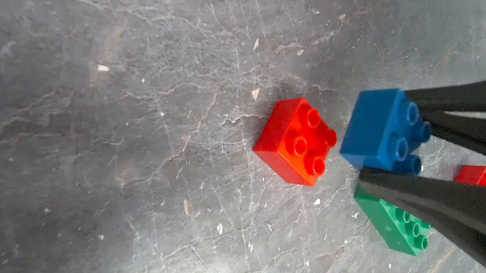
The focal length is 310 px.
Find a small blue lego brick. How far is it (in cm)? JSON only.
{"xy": [389, 129], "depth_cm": 13.3}
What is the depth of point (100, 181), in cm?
12.3
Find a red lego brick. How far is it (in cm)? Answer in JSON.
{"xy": [296, 143], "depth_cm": 15.4}
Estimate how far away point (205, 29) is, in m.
0.15
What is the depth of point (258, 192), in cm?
16.6
